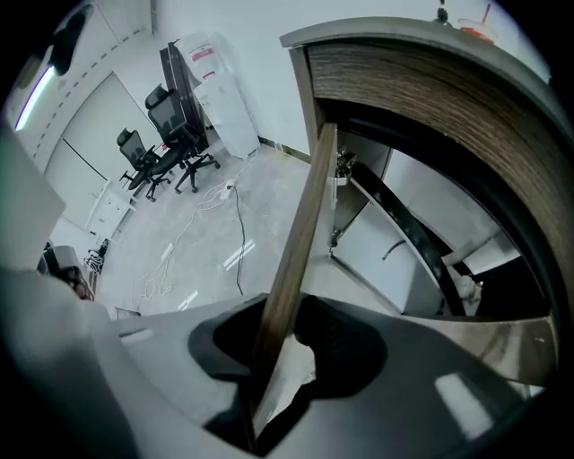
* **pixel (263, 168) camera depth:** 1.120 metres.
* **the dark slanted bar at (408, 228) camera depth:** 0.235 metres.
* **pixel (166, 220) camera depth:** 1.133 metres.
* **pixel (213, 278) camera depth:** 0.739 metres.
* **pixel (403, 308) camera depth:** 0.340 metres.
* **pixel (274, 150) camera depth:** 1.213 metres.
